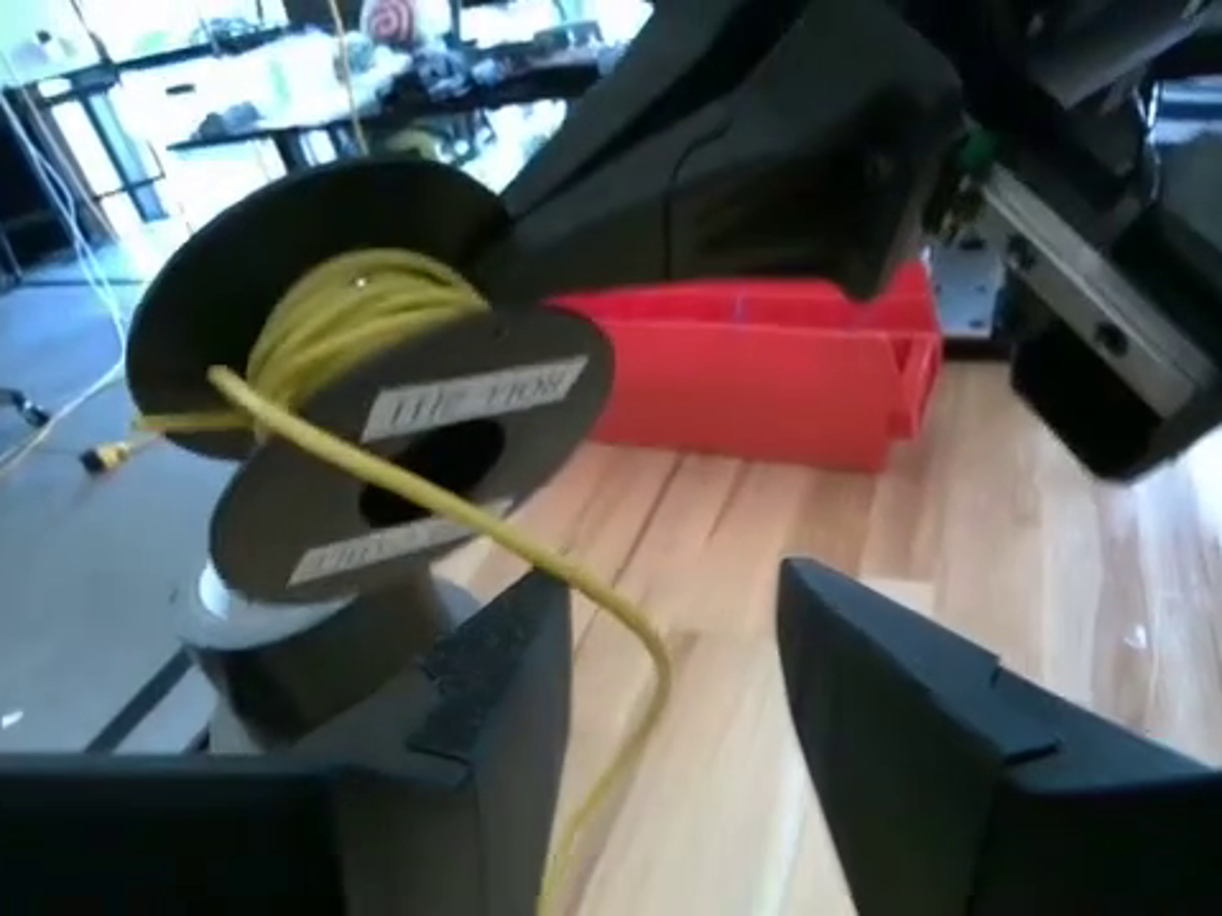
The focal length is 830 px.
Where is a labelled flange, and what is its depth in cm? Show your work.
Pixel: (401, 202)
Edges: (126, 365), (460, 173)
Size in pixels = sqrt((460 - 126)**2 + (365 - 173)**2) = 385 px
True size ~ 5.7 cm
Depth = focal length * true size / size in pixels = 830 * 5.7 / 385 = 12.3 cm
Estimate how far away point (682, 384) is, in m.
0.532
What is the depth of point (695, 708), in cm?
39.9
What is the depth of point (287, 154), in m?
2.785
